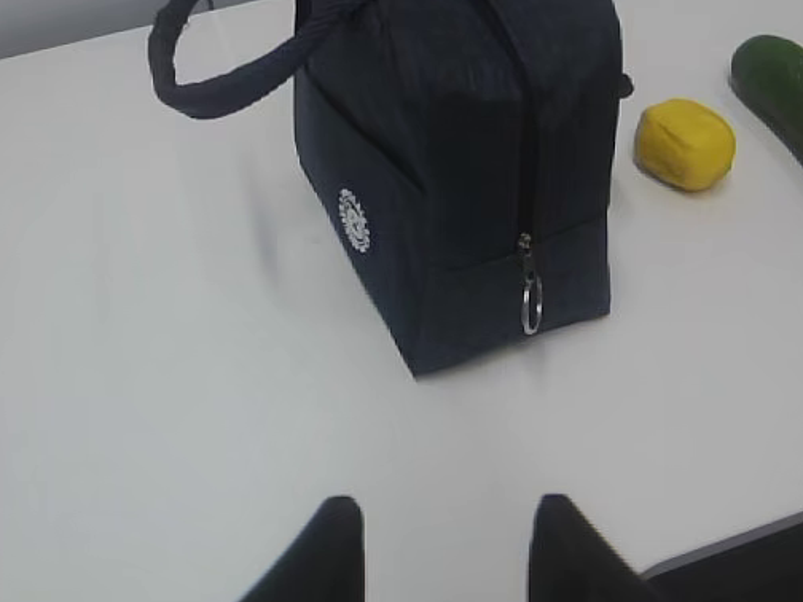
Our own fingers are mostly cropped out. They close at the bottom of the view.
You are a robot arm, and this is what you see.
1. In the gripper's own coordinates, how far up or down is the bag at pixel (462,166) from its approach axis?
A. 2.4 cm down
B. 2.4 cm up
B
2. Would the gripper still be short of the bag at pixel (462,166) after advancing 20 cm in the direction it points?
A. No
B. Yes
B
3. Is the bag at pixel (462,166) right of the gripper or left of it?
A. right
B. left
A
